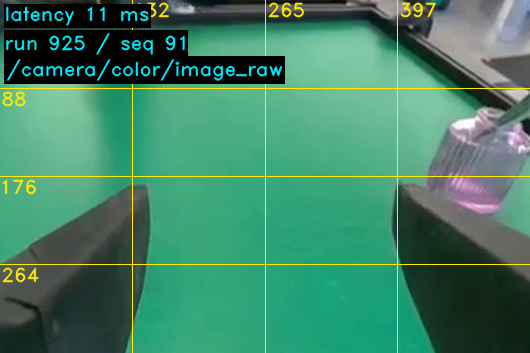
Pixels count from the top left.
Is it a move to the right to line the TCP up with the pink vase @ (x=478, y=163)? Yep.
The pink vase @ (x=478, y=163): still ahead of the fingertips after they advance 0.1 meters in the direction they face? Yep.
